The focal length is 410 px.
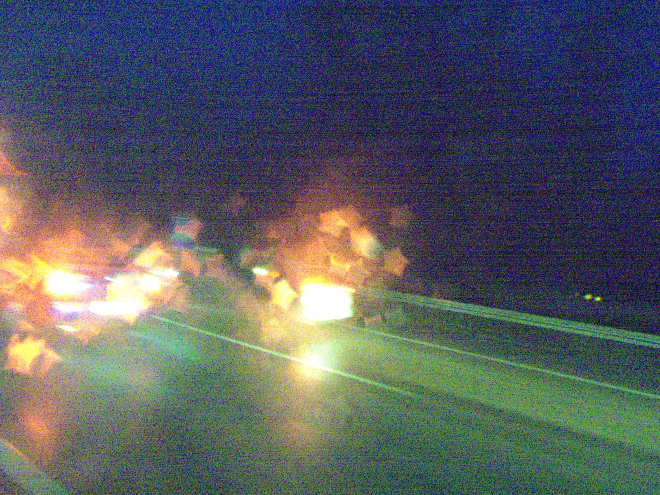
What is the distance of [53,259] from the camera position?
196 inches

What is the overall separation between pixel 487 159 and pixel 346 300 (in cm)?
637

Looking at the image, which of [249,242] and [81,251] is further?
[249,242]

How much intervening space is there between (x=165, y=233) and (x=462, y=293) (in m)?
14.3

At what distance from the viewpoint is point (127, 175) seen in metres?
34.1

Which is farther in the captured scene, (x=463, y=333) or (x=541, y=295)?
(x=541, y=295)

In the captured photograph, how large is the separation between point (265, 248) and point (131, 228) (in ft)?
48.3

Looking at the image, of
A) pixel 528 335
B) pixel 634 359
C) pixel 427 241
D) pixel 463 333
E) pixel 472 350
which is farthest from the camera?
pixel 427 241

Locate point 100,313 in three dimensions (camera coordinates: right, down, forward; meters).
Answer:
(-2.37, 0.65, 4.20)

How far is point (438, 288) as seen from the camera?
1786 centimetres

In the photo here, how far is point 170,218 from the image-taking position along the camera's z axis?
20.1m

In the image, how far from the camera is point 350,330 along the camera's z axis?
24.6 ft

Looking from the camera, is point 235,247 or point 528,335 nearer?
point 528,335

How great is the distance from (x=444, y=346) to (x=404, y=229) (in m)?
12.5

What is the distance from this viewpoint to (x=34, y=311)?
4.70 m

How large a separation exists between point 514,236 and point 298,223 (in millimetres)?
12837

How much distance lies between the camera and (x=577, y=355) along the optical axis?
10.4m

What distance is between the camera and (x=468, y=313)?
12166 mm

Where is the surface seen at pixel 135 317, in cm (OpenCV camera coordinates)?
(-215, 75, 449)

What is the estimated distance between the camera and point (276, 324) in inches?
337

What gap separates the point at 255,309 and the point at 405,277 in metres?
11.6

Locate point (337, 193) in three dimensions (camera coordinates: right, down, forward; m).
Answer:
(0.53, -3.51, 27.46)

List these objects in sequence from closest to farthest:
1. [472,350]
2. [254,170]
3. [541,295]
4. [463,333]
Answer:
[472,350] → [463,333] → [541,295] → [254,170]
